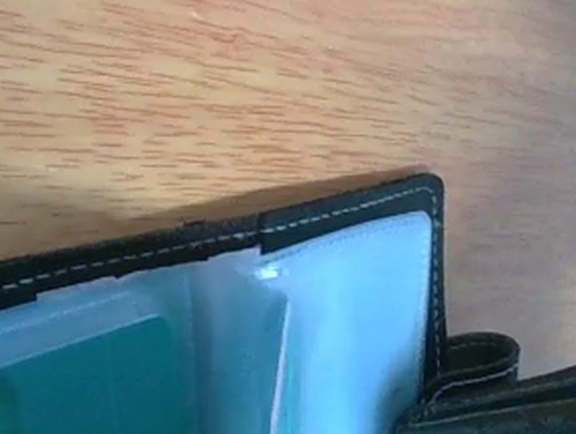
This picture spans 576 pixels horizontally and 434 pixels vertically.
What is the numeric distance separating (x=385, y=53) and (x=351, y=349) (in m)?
0.060

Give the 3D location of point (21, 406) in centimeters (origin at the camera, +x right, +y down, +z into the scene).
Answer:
(-3.7, 2.6, 10.6)

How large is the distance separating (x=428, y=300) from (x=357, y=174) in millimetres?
36

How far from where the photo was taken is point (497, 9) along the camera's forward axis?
0.193 metres

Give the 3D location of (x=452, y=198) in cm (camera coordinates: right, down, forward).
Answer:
(3.8, -0.4, 18.9)

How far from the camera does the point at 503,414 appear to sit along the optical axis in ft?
0.524

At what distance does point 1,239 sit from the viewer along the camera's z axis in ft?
0.360

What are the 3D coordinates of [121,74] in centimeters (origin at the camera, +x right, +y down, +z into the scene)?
(-2.5, -2.1, 12.2)

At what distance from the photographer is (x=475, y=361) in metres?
0.190

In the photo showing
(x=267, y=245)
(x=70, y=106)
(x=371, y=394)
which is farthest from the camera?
(x=371, y=394)

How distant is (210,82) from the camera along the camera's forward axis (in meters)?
0.134

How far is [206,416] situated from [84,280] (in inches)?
1.32

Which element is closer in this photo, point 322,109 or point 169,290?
point 169,290

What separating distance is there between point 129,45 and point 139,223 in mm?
27

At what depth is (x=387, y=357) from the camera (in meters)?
0.168

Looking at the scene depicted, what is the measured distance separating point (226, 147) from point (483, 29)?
3.22 inches

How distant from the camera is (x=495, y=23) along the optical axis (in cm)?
19.4

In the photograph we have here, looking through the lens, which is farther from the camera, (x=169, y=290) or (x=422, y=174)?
(x=422, y=174)

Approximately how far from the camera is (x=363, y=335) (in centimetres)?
16.1

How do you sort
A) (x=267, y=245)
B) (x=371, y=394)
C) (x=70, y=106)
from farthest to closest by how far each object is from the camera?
(x=371, y=394), (x=267, y=245), (x=70, y=106)

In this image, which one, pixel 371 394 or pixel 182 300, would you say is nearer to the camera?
pixel 182 300

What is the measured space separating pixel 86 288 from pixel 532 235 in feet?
0.462

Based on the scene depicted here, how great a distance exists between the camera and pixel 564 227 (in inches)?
9.16
